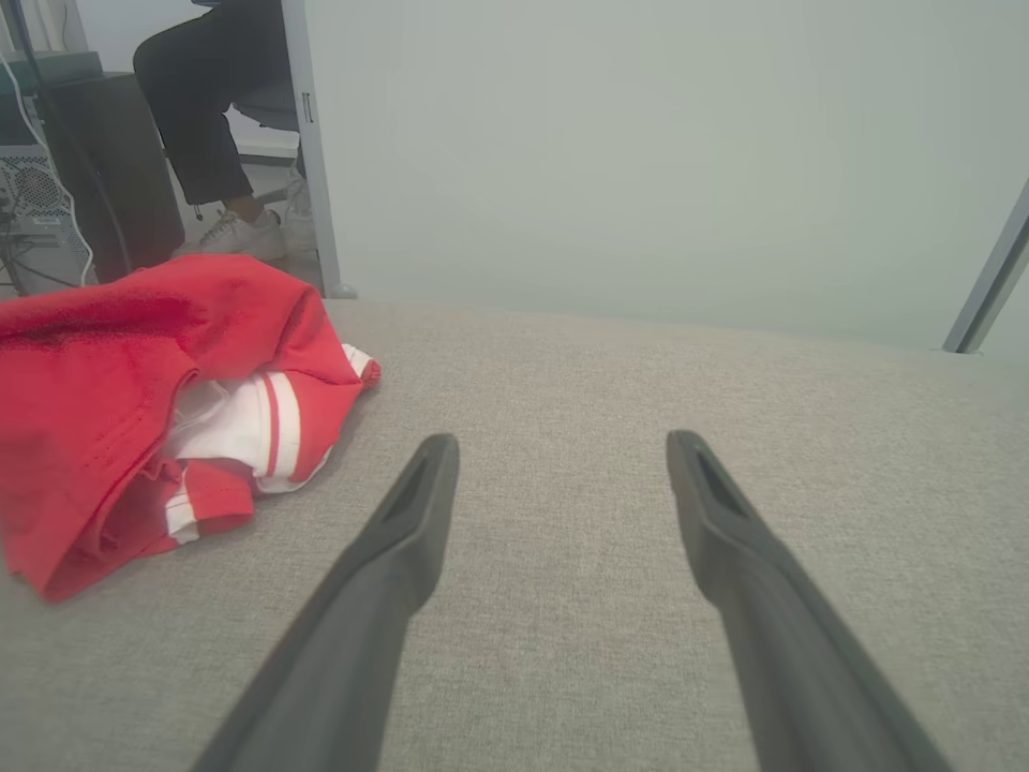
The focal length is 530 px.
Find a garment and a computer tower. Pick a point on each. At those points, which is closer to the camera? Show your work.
Garment: pixel (89, 406), depth ≈ 21.8 cm
Computer tower: pixel (15, 192), depth ≈ 102.2 cm
Depths: 21.8 < 102.2
Closer: garment
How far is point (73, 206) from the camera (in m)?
1.052
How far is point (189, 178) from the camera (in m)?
1.316
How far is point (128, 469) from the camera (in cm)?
21.4
